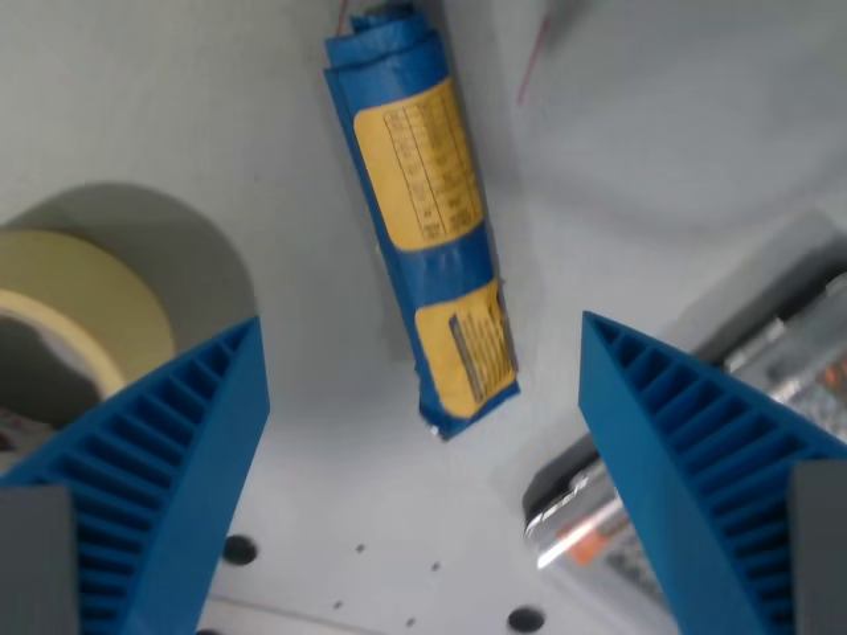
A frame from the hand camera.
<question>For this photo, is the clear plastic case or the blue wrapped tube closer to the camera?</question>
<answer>Closer: the blue wrapped tube</answer>
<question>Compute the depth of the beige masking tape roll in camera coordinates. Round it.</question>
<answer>The depth is 11 inches.</answer>
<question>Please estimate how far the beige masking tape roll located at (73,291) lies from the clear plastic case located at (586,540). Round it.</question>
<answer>About 9 inches apart.</answer>
